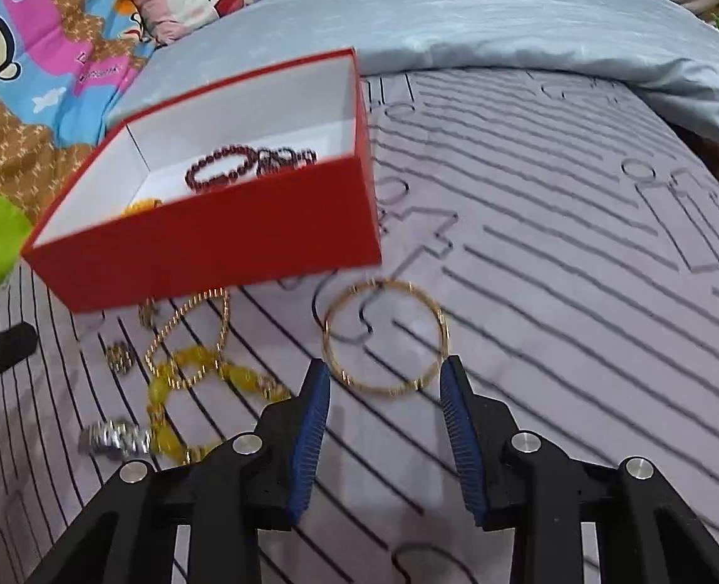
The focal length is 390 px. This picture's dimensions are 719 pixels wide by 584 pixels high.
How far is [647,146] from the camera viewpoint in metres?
0.224

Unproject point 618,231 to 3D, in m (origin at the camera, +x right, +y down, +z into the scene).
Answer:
(0.144, -0.032, 0.180)

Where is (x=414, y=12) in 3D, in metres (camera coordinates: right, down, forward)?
(0.074, -0.406, 0.456)

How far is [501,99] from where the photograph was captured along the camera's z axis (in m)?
0.296

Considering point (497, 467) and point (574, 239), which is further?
point (574, 239)

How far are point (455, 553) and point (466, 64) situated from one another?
416mm

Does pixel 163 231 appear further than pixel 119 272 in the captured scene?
No

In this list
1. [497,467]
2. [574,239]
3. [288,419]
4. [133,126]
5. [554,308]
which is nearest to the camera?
[497,467]

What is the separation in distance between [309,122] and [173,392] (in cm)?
24.7

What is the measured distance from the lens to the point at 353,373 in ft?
0.547

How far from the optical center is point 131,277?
19.9 centimetres

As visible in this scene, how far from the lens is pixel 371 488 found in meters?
0.133

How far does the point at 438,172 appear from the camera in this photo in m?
0.242

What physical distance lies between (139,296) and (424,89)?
303 mm

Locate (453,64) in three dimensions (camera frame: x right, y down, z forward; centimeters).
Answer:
(9.7, -24.0, 35.0)

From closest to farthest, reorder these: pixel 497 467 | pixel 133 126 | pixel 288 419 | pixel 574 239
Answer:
pixel 497 467 < pixel 288 419 < pixel 574 239 < pixel 133 126

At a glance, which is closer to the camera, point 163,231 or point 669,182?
point 163,231

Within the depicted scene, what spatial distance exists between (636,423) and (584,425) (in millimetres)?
23

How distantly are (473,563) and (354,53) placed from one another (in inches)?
12.64

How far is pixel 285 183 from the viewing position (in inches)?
6.21

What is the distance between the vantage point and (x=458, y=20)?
0.400 meters

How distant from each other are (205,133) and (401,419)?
11.85 inches

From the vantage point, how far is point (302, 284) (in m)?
0.203
